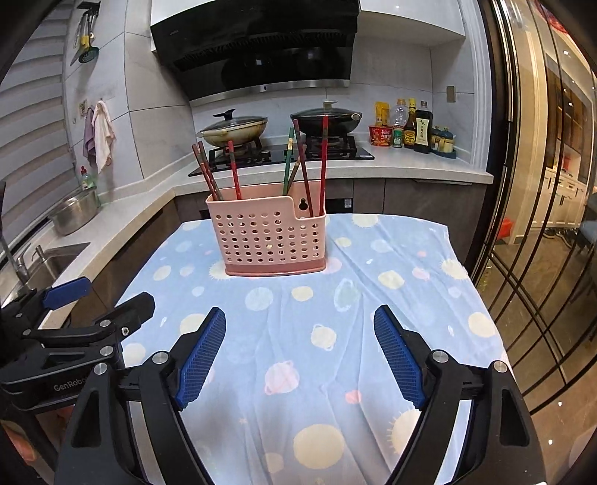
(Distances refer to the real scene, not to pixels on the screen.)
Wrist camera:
**Question:** need distance the spot at pixel <300, 154> to the spot at pixel <399, 105>
**Answer:** The spot at pixel <300, 154> and the spot at pixel <399, 105> are 106.5cm apart.

**Question:** Which is more close to camera, the spot at pixel <413, 204> or the spot at pixel <439, 278>?
**Answer:** The spot at pixel <413, 204> and the spot at pixel <439, 278> differ in depth, and the closer of them is the spot at pixel <439, 278>.

**Question:** Camera-to-spot at pixel <256, 87> range?
**Answer:** By my estimate, the spot at pixel <256, 87> is 99.2cm from the camera.

**Question:** Give me the range from the camera to the spot at pixel <399, 105>.
**Answer:** The spot at pixel <399, 105> sits 100.2cm from the camera.

**Question:** How far is the spot at pixel <439, 278> from the spot at pixel <413, 204>?
**Answer:** The distance from the spot at pixel <439, 278> to the spot at pixel <413, 204> is 54.6cm.

**Question:** the depth at the spot at pixel <300, 154>?
**Answer:** From where the picture was taken, the spot at pixel <300, 154> is about 35.5cm away.

**Question:** Need depth of the spot at pixel <152, 222> from the camera.
**Answer:** From where the picture was taken, the spot at pixel <152, 222> is about 66.4cm away.

